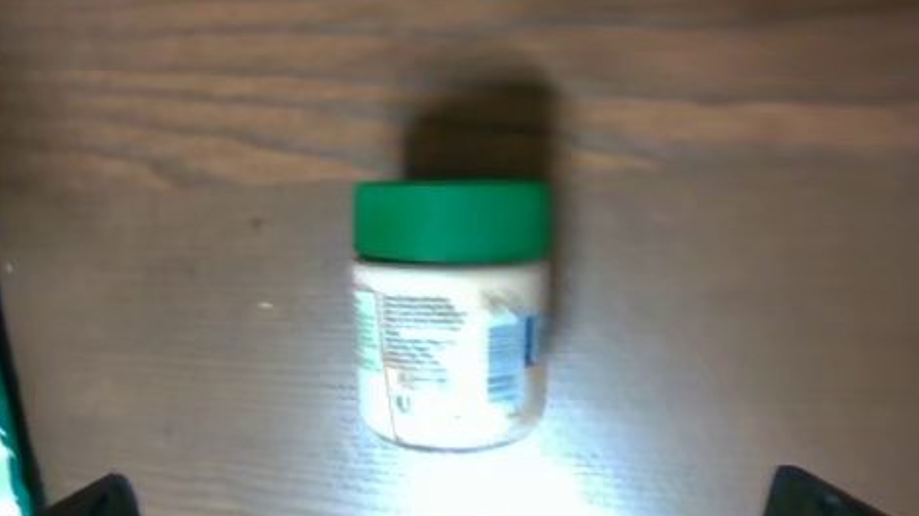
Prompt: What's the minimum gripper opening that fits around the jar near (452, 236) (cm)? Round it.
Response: 6cm

